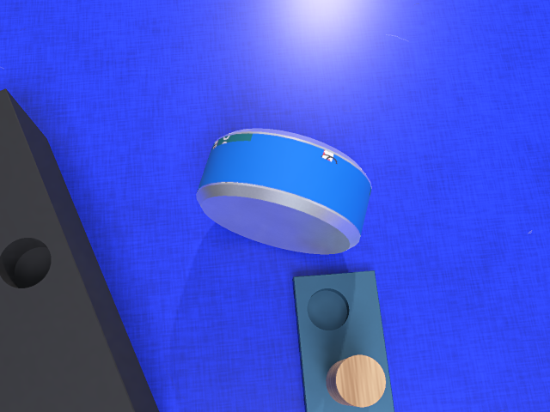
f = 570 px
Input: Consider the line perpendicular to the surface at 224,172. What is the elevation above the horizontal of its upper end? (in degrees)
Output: ~50 deg
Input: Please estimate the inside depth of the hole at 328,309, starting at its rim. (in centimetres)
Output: ~0.7 centimetres
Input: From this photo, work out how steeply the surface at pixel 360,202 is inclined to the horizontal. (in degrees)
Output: ~61 deg
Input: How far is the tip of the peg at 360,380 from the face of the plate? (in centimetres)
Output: ~4.0 centimetres
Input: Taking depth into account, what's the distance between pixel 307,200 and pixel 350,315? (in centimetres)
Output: ~8.9 centimetres
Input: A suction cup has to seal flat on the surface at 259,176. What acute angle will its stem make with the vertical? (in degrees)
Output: ~16 deg
